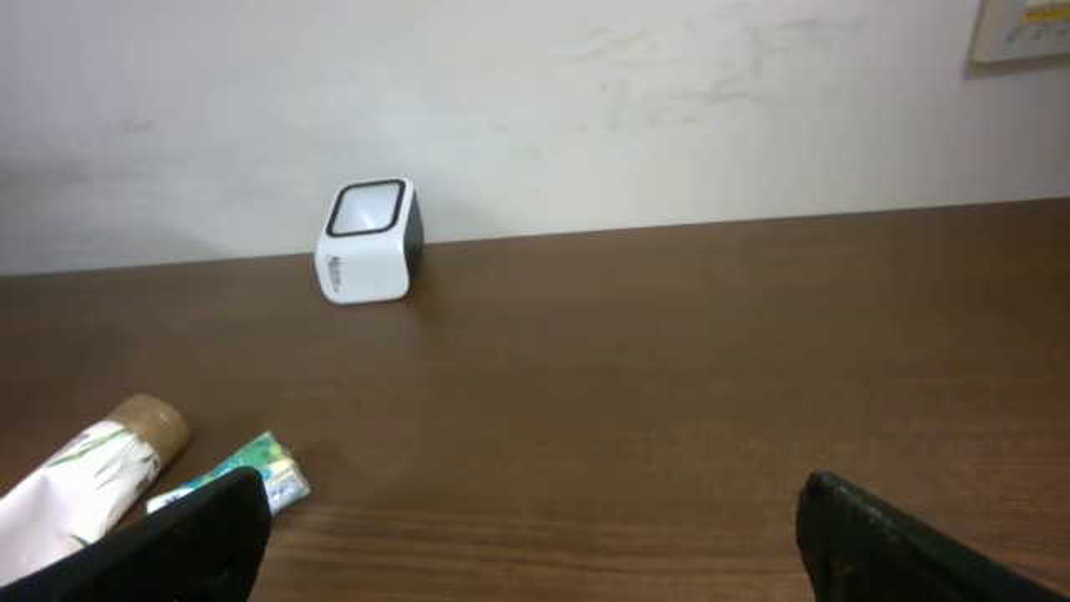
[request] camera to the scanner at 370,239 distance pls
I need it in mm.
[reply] 522 millimetres
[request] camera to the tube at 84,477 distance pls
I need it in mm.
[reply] 307 millimetres
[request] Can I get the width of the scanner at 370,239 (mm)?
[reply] 107 millimetres
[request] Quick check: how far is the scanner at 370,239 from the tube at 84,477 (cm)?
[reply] 28.6 centimetres
